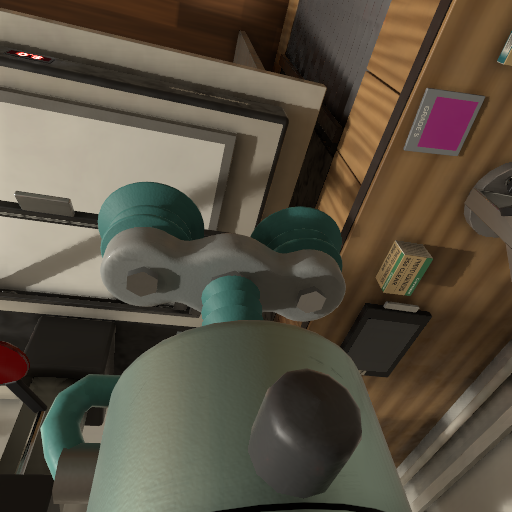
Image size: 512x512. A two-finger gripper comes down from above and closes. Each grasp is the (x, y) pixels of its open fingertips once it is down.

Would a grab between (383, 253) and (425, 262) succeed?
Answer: Yes

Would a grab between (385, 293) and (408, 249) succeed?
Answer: No

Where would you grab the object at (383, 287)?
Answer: [[375, 285], [398, 238]]

